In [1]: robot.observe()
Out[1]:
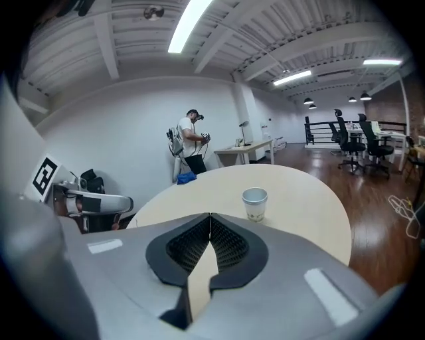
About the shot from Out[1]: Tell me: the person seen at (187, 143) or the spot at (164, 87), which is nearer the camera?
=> person seen at (187, 143)
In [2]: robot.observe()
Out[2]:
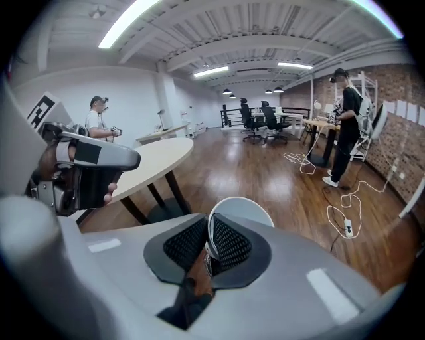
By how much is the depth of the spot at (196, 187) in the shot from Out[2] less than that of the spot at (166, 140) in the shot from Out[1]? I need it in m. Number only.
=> 0.37
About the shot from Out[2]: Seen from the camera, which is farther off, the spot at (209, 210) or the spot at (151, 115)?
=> spot at (151, 115)
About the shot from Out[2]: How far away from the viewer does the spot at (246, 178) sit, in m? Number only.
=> 1.37
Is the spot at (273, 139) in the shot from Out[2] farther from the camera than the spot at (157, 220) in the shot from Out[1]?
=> yep
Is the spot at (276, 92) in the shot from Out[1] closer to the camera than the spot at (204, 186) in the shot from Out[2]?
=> nope
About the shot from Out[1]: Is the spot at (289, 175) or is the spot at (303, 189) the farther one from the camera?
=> spot at (289, 175)
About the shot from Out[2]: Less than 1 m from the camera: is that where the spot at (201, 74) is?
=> nope
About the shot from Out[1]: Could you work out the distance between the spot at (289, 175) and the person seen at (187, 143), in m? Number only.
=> 1.23
